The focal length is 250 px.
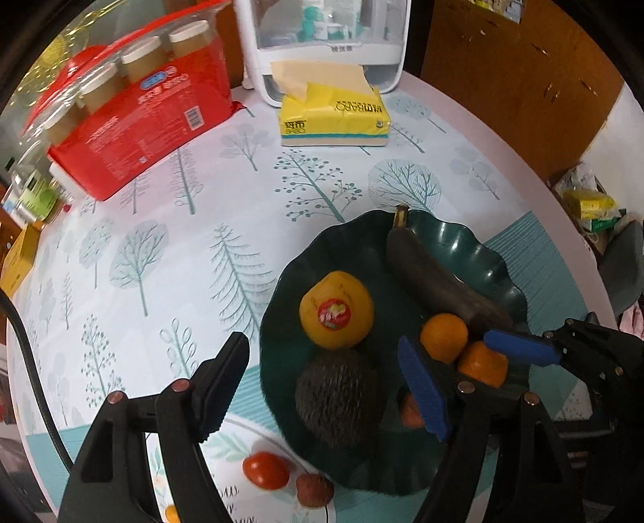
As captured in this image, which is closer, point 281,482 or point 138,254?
point 281,482

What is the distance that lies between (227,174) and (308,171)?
0.10 m

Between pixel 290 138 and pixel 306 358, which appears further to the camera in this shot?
pixel 290 138

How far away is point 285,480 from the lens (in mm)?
137

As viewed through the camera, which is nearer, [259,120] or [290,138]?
[290,138]

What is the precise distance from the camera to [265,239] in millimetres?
237

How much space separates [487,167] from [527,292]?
19.5 centimetres

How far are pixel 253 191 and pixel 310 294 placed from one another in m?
0.16

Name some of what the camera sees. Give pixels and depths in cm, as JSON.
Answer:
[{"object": "small red tomato", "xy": [265, 470], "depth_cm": 13.4}]

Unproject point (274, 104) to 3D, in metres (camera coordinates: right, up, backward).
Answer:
(-0.073, 0.266, -0.321)

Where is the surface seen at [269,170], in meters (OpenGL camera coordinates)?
(-0.061, 0.122, -0.275)

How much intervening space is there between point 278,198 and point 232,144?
0.14 m

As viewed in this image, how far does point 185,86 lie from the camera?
22.6cm

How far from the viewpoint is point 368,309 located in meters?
0.16

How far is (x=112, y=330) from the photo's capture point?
0.20 metres

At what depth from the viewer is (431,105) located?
34.6 cm

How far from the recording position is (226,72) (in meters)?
0.26

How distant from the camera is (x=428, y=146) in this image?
11.54 inches
